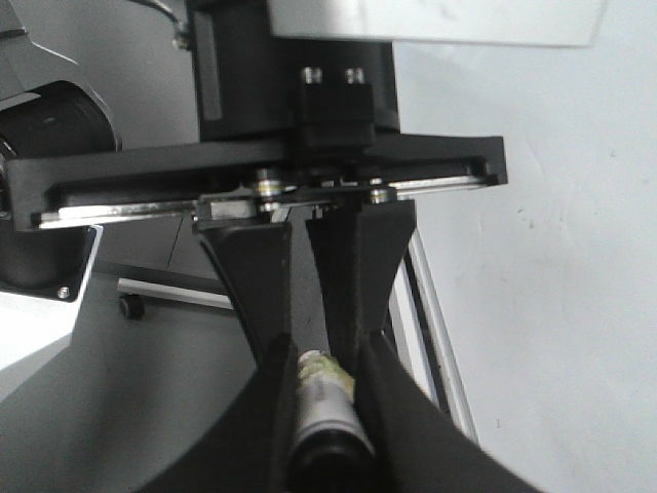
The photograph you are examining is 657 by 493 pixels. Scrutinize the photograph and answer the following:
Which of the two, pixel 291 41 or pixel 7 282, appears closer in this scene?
pixel 291 41

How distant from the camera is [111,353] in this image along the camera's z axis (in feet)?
3.68

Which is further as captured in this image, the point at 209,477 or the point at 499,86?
the point at 499,86

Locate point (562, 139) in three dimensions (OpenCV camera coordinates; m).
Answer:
(0.161, -0.068, 0.354)

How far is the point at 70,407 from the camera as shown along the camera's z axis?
1012 mm

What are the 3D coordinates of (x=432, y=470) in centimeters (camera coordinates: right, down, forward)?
(1.3, 3.0, 6.4)

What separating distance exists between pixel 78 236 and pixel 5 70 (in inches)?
5.83

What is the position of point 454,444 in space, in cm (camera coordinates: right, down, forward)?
(1.7, 2.9, 7.0)

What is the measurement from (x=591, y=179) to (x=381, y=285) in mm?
229

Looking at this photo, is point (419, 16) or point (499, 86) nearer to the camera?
point (419, 16)

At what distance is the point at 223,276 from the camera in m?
0.14

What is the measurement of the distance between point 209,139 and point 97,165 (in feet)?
0.10

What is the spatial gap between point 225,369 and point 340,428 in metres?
1.18

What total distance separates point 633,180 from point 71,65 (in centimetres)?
36.5

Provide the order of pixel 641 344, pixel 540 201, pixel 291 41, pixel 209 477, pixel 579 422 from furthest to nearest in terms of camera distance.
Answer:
1. pixel 540 201
2. pixel 579 422
3. pixel 641 344
4. pixel 291 41
5. pixel 209 477

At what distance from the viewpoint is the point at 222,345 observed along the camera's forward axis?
1237 mm

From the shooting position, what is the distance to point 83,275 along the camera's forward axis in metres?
0.42

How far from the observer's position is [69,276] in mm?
409

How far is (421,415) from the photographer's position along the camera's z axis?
0.08 meters

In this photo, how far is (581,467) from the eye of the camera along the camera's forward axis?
286 millimetres

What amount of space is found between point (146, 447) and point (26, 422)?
0.23 meters

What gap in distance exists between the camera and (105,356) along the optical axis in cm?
111.2

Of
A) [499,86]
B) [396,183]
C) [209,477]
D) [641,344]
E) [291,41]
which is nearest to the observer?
[209,477]
